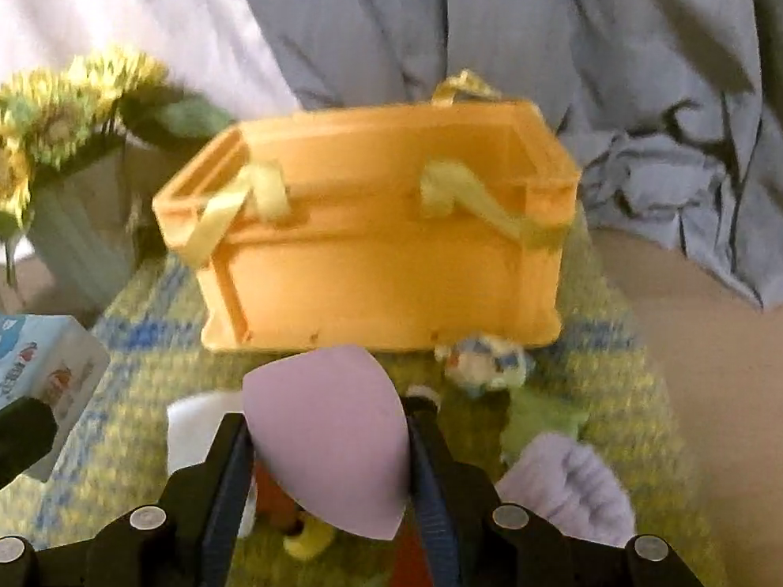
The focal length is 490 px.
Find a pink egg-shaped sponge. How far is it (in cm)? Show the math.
Position in the image: (325, 417)
Opposite edges: (269, 470), (407, 426)
Apparent size = sqrt((407 - 269)^2 + (470 - 426)^2) = 145 px
Actual size: about 3.3 cm
Distance from the camera = focal length * actual size / apparent size = 490 * 3.3 / 145 = 11.2 cm
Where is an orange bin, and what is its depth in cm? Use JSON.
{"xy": [365, 261], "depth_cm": 33.3}
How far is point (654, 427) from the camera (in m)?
0.27
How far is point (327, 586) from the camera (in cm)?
23.2
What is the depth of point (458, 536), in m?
0.07
